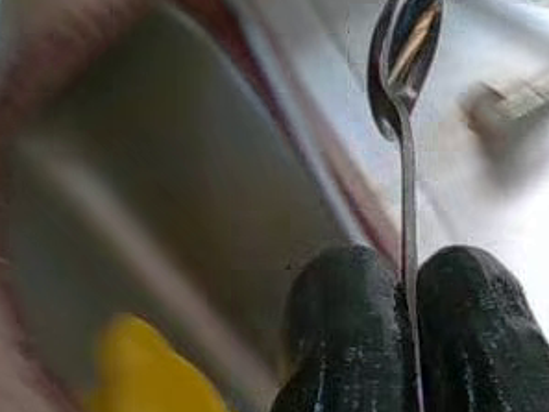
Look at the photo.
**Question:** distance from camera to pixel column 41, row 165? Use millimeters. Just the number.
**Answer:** 449

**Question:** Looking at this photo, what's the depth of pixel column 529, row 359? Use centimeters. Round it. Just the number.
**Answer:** 7

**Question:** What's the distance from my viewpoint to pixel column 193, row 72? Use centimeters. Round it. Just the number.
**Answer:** 45

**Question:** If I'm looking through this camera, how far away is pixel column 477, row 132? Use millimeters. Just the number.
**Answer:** 550

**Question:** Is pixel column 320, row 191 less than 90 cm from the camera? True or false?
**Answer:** True

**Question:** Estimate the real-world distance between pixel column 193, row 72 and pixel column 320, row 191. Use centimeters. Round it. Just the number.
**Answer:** 11

